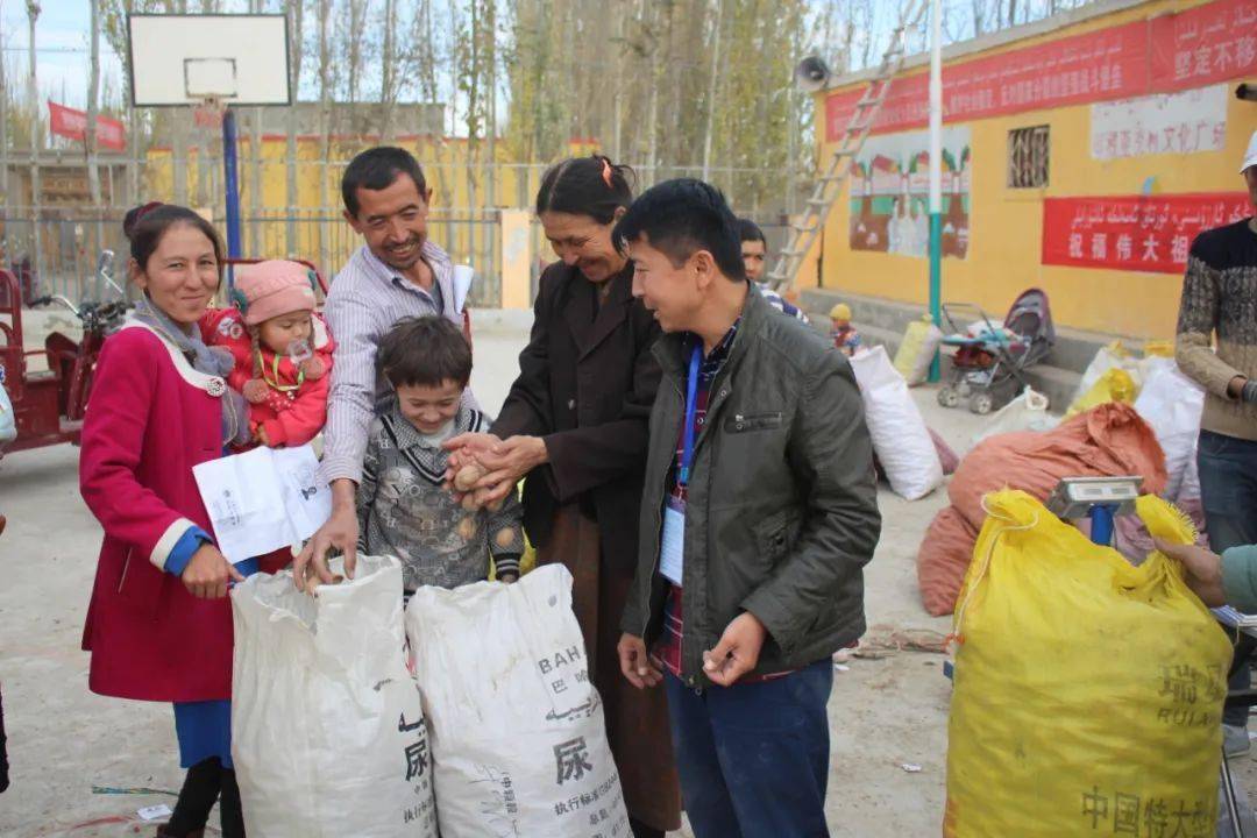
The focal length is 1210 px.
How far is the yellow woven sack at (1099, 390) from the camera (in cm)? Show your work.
Edge pixels: (1069, 406), (1137, 394)
True size: about 29.6 cm
Size in pixels = sqrt((1137 - 1069)^2 + (406 - 394)^2) = 69 px
Depth = focal length * true size / size in pixels = 1210 * 29.6 / 69 = 519.1 cm
